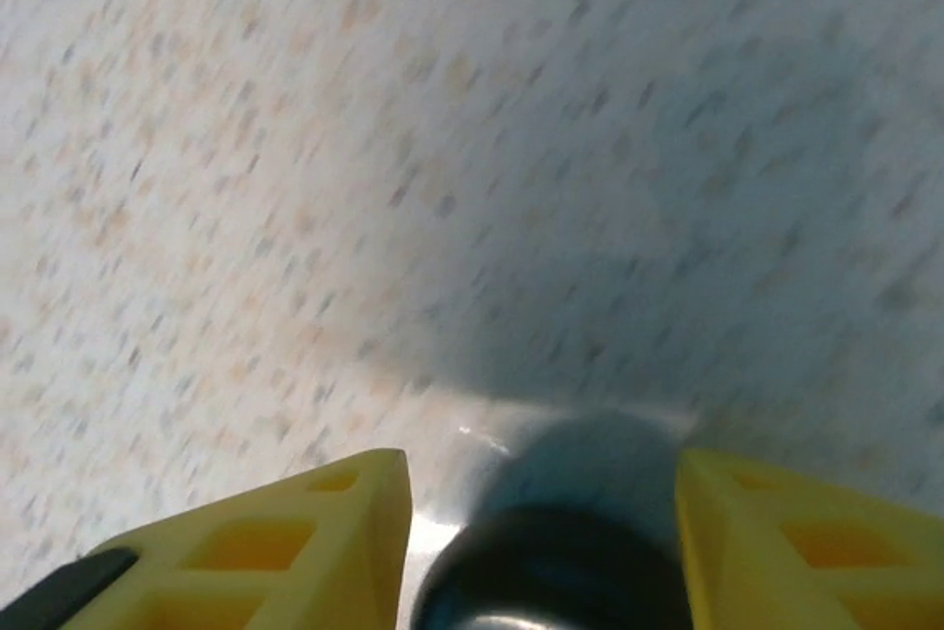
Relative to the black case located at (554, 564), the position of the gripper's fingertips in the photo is higher.
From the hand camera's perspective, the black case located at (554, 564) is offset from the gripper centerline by 1.2 centimeters down.
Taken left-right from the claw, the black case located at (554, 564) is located 0.2 centimeters right.
